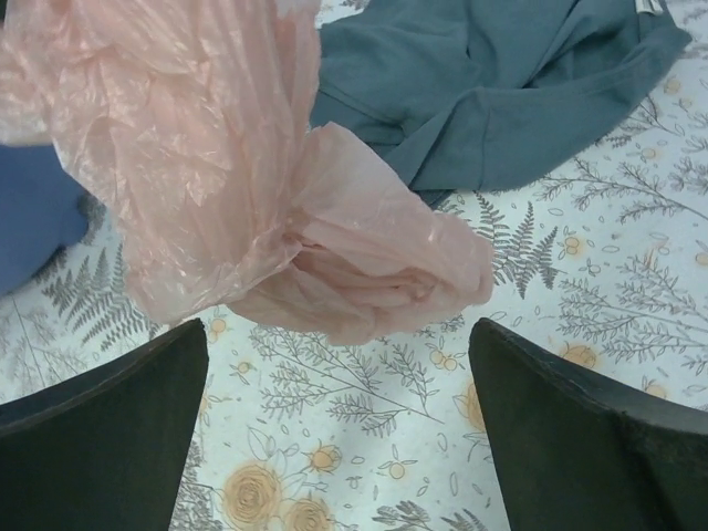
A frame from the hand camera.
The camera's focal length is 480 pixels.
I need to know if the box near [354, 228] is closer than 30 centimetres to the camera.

no box in this image

Find the bag and give the pixel.

[198, 166]

Depth estimate for pixel [212, 499], please. No need to be exact. Say it as you would aloud.

thirty-one centimetres

Distance of pixel [312, 56] from the lens? No need to be exact. Say it as you would aloud.

thirteen centimetres

